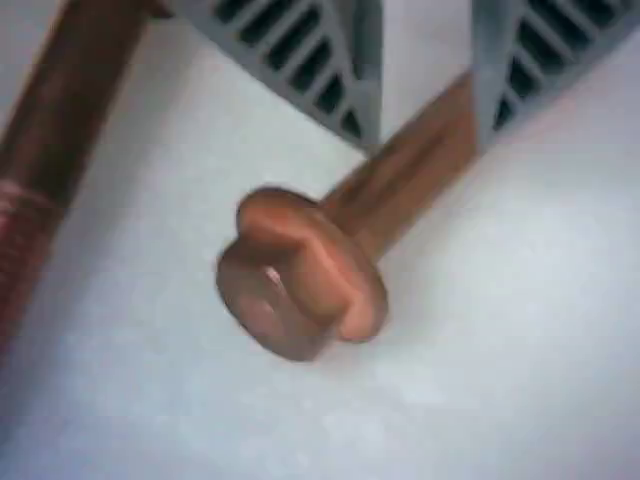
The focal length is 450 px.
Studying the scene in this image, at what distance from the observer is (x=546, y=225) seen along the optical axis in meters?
0.131

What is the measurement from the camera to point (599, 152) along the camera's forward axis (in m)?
0.123

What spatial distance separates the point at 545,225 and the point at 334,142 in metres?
0.065

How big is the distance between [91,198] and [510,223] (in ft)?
0.406

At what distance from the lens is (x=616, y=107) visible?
118mm

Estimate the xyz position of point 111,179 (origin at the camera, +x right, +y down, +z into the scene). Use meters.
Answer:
(-0.058, -0.016, 0.135)

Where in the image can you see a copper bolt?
(300, 284)

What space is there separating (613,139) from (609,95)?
12 millimetres

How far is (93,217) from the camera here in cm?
14.0

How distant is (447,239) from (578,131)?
4.4cm

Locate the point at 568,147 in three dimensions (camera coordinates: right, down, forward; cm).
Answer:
(6.9, -2.3, 12.2)

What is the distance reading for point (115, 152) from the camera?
0.432ft

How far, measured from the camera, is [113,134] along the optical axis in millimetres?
130

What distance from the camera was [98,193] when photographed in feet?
0.448

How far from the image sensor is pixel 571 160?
12.4 cm
